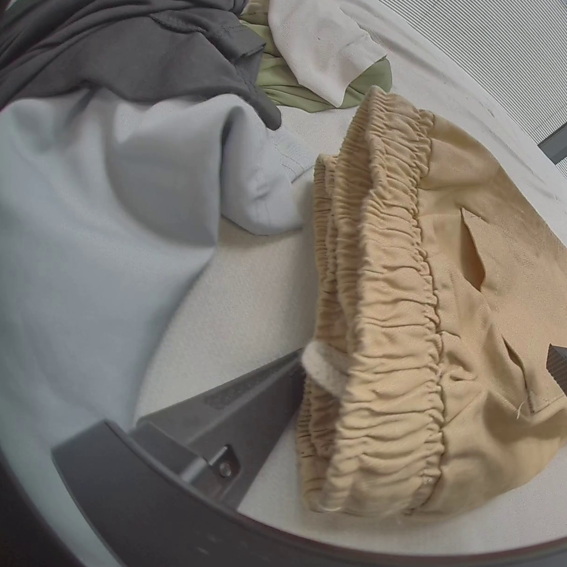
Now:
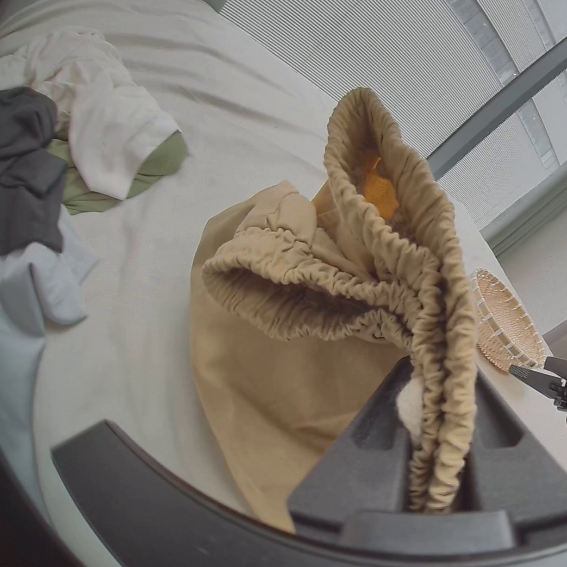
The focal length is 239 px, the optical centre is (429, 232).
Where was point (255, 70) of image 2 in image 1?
[405, 31]
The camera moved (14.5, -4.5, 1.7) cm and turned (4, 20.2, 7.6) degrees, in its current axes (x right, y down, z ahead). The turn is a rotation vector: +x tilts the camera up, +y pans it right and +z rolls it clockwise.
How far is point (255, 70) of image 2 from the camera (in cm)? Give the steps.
In image 1: (405, 31)
Lens distortion: too large to triangulate
Depth ≈ 45.7 cm
